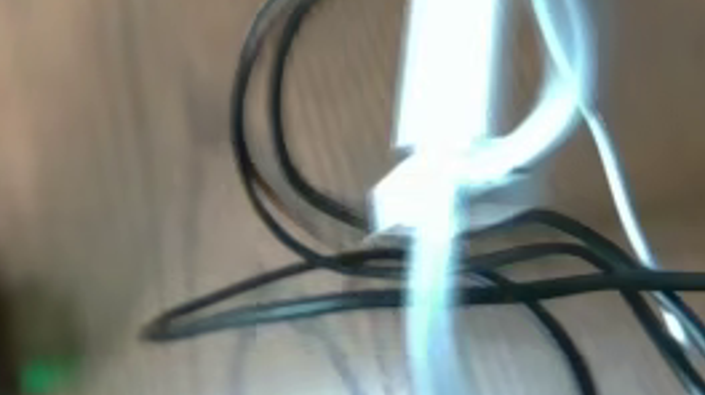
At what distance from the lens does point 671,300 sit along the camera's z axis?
302 millimetres

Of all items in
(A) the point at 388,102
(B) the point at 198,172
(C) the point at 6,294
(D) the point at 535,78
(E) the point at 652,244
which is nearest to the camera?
(E) the point at 652,244

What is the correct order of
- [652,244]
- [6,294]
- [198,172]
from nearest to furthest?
[652,244], [198,172], [6,294]

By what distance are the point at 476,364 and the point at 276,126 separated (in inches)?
5.60

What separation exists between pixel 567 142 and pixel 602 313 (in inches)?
2.58

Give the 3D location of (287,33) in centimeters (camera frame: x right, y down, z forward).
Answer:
(-3.1, -7.8, 40.8)

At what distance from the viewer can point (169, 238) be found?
410mm

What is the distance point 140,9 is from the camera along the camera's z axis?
0.457 meters

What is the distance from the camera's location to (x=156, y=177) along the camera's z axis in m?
0.424

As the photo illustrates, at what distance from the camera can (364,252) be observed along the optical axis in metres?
0.362

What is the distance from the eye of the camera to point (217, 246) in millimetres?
397

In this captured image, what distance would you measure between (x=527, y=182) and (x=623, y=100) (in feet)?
0.155

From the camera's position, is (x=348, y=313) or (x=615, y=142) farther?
(x=348, y=313)

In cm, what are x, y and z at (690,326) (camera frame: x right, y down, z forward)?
(11.4, 4.3, 29.8)

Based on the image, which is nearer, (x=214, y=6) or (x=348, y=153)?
(x=348, y=153)

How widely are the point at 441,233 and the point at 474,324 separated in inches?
1.51

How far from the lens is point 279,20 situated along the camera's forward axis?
412 millimetres

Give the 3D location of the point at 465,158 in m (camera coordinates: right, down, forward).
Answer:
(0.045, -0.016, 0.350)

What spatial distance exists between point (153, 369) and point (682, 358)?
0.226 meters

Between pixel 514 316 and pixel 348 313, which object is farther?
pixel 348 313

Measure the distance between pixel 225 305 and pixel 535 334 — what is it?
13.9 cm

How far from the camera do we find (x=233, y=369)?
377 mm

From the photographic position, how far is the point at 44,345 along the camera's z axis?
0.431 meters
